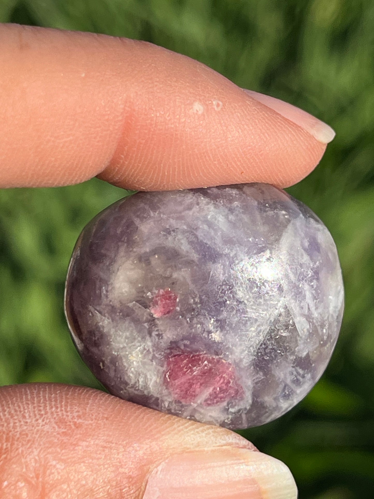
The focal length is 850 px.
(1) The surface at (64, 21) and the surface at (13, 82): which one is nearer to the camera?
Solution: surface at (13, 82)
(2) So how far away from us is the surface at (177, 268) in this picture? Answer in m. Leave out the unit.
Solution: 0.088
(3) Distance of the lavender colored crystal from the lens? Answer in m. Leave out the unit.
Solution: 0.088
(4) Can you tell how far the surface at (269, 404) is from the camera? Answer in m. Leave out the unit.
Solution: 0.092
